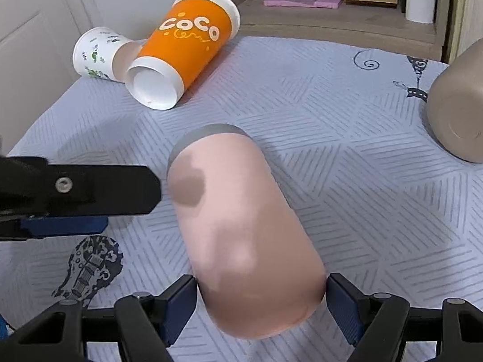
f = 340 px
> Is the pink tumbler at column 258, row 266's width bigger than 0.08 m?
no
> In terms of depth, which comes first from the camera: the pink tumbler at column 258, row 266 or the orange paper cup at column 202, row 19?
the pink tumbler
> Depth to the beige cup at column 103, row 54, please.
about 330 mm
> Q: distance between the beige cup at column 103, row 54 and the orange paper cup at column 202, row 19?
about 128 mm
